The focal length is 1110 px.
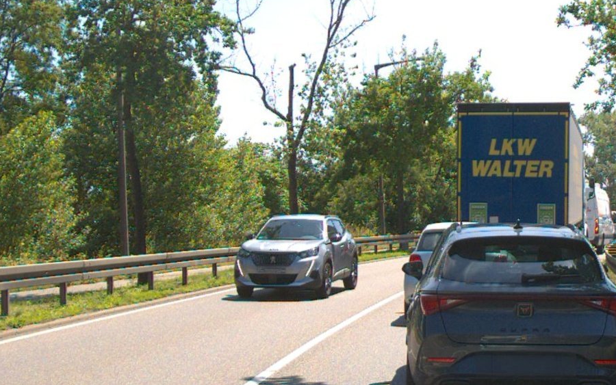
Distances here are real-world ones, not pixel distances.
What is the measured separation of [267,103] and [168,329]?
65.5ft

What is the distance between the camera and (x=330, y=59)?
35.2 m

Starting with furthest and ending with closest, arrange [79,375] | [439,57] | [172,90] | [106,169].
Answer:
1. [439,57]
2. [106,169]
3. [172,90]
4. [79,375]

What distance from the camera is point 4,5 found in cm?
4936

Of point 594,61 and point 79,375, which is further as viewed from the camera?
point 594,61

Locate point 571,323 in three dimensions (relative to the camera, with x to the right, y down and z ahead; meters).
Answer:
(1.83, 0.87, 7.58)

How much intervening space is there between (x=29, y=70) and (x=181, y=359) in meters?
42.1

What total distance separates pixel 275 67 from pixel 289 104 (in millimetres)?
1317

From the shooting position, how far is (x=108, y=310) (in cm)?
1770

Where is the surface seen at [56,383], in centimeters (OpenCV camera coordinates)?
(-225, 164, 1016)

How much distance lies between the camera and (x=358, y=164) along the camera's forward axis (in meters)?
47.9

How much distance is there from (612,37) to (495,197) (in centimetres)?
554

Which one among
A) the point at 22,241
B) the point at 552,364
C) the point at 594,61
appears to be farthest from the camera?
the point at 22,241

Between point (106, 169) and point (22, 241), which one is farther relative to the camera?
point (106, 169)

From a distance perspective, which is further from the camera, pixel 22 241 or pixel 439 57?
pixel 439 57

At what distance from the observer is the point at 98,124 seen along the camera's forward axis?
3927 cm

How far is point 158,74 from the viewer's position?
23668 millimetres

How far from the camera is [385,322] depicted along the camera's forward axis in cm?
1618

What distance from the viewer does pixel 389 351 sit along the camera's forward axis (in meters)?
12.7

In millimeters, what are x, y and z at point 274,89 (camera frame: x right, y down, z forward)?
(-1014, -3068, 34978)

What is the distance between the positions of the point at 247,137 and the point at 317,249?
24337 millimetres

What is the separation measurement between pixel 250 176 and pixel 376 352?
3682 cm

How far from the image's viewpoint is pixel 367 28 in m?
34.8
